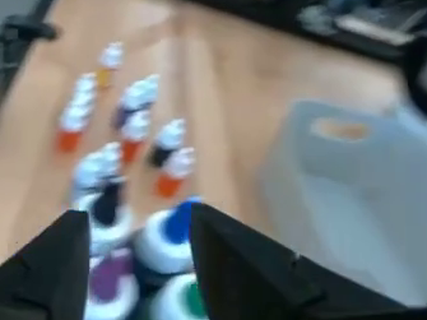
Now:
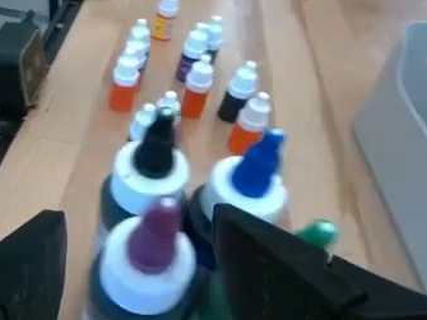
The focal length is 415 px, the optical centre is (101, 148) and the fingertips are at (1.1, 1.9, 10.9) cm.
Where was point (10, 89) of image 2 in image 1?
out of view
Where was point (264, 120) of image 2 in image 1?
[186, 170]
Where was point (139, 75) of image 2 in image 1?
[84, 123]
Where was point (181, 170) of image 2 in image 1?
[126, 221]
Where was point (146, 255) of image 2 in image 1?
[99, 289]
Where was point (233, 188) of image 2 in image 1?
[163, 236]
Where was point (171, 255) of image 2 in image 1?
[115, 291]
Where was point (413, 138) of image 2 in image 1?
[294, 193]
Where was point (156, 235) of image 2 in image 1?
[106, 275]
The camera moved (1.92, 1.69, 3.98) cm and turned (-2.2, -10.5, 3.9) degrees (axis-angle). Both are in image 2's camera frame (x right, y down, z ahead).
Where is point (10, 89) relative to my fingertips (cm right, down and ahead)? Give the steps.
Match in image 1: out of view, so can't triangulate
Depth by eye ≈ 27.3 cm
Right of the camera = (x - centre x) * depth / focal length = (10 - 101) * 27.3 / 415 = -6.0 cm
Down from the camera = (y - centre y) * depth / focal length = (89 - 148) * 27.3 / 415 = -3.9 cm
From the fingertips = (right, down, depth) - fingertips = (-6.0, -3.9, 27.3) - (1.1, 1.9, 10.9) = (-7.1, -5.8, 16.4) cm
Would the fingertips close on that exact spot? no
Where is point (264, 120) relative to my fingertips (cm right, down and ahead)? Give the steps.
Match in image 1: (186, 170)
Lens distortion: small
With the camera's turn undone = (186, 170) rotated by (2.2, 10.5, -3.9) degrees = (270, 146)
Parallax in y = 146 - 120 = 26 px
Pixels from centre = 146 - 148 = -2 px
Depth = (focal length * move down - pixels from centre * move ahead) / parallax = (415 * 1.69 - (-2) * 3.98) / 26 = (701.35 - (-7.96)) / 26 = 709.31 / 26 = 27.3 cm
Right of the camera = (x - centre x) * depth / focal length = (264 - 101) * 27.3 / 415 = 10.7 cm
Down from the camera = (y - centre y) * depth / focal length = (120 - 148) * 27.3 / 415 = -1.8 cm
From the fingertips = (right, down, depth) - fingertips = (10.7, -1.8, 27.3) - (1.1, 1.9, 10.9) = (9.6, -3.7, 16.4) cm
Would the fingertips close on that exact spot? no
